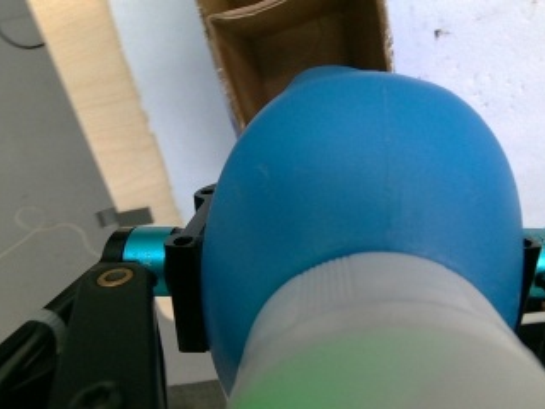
> What's the z-distance of pixel (501,115) from the camera? Reply in plain English.
The camera is separated from pixel (501,115) by 35.2 centimeters.
> Quick one: depth of the box at (298,43)? Reply in plain English. Don't guess: give "unknown" if it isn't shown.
The box at (298,43) has a depth from the camera of 35.6 centimeters.
> In this image, is pixel (133,208) over 23 centimeters away from the camera?
Yes.
